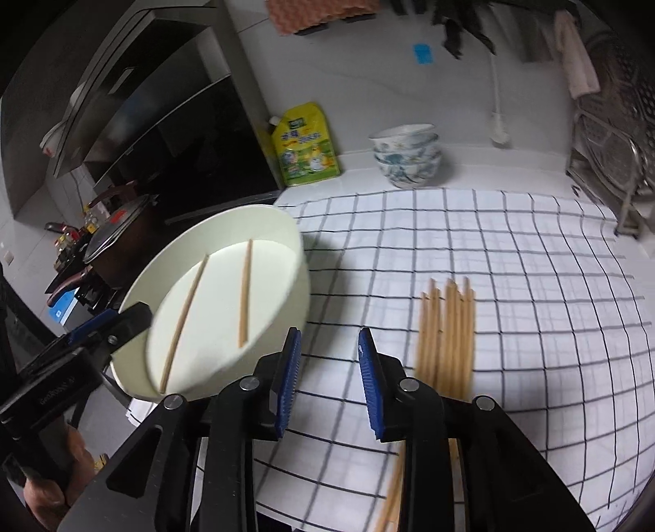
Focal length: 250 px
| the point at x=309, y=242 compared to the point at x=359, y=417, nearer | point at x=359, y=417 |
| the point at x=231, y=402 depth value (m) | 0.07 |
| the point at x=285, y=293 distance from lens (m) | 0.20 |
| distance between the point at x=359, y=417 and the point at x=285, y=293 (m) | 0.12 |
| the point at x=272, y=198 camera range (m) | 0.54 |
